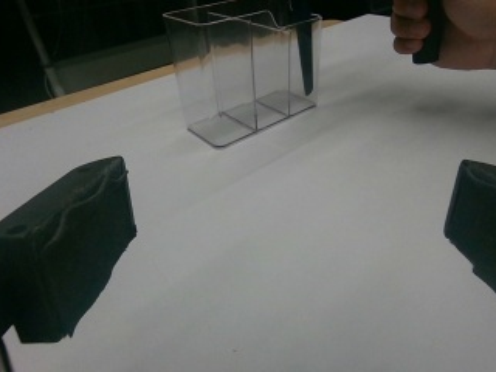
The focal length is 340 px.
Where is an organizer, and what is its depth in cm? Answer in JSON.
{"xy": [244, 42], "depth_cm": 25.9}
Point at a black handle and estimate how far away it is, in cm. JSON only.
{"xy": [425, 56], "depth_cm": 30.6}
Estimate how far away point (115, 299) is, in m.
0.179
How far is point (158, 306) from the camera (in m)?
0.175
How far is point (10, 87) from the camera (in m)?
1.510
